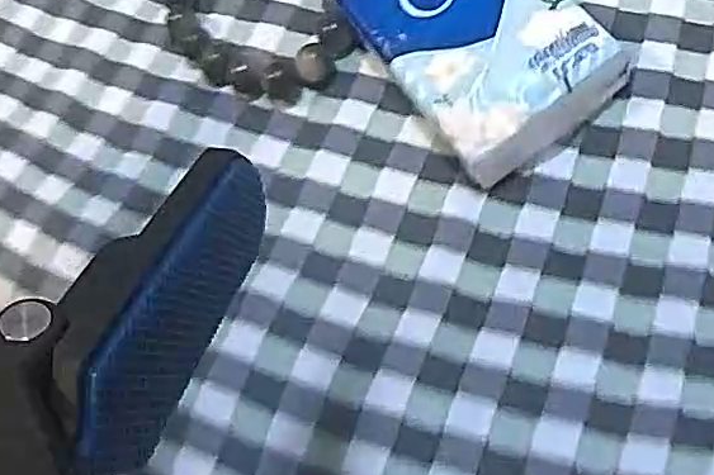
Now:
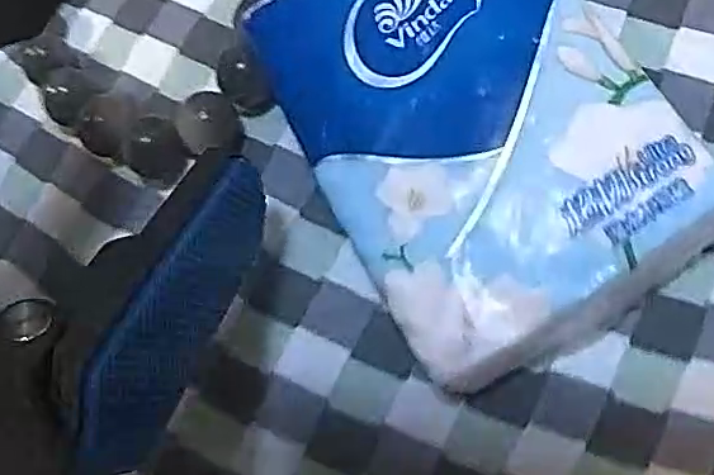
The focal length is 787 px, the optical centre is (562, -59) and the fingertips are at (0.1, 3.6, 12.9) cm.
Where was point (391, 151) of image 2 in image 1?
[433, 46]
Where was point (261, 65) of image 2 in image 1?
[347, 22]
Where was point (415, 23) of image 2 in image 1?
out of view
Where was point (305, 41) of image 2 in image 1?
[371, 4]
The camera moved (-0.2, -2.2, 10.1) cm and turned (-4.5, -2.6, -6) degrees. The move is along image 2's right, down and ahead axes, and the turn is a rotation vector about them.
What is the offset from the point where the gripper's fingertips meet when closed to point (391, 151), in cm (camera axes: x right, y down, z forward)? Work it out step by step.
Same point in image 1: (433, 46)
Lens distortion: small
Corrected for the turn = (433, 46) rotated by (4.5, 2.6, 6) degrees = (463, -29)
Parallax in y = -29 - 151 = -180 px
Pixels from centre = -29 - (-59) = 30 px
Depth = (focal length * move down - pixels from centre * move ahead) / parallax = (787 * (-2.2) - 30 * 10.1) / (-180) = (-1731.4 - 303) / (-180) = -2034.4 / (-180) = 11.3 cm
Right of the camera: about -2.6 cm
Down from the camera: about 3.2 cm
From the fingertips = (right, down, depth) - fingertips = (-2.6, 3.2, 11.3) - (0.1, 3.6, 12.9) = (-2.7, -0.4, -1.6) cm
Would the fingertips close on that exact spot? maybe
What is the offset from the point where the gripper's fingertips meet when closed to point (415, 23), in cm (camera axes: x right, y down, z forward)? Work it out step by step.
Same point in image 1: out of view, so can't triangulate
Estimated depth: about 12.4 cm
Right of the camera = (x - centre x) * depth / focal length = (415 - 562) * 12.4 / 787 = -2.3 cm
Down from the camera = (y - centre y) * depth / focal length = (23 - (-59)) * 12.4 / 787 = 1.3 cm
From the fingertips = (right, down, depth) - fingertips = (-2.3, 1.3, 12.4) - (0.1, 3.6, 12.9) = (-2.4, -2.3, -0.5) cm
Would the fingertips close on that exact spot? no
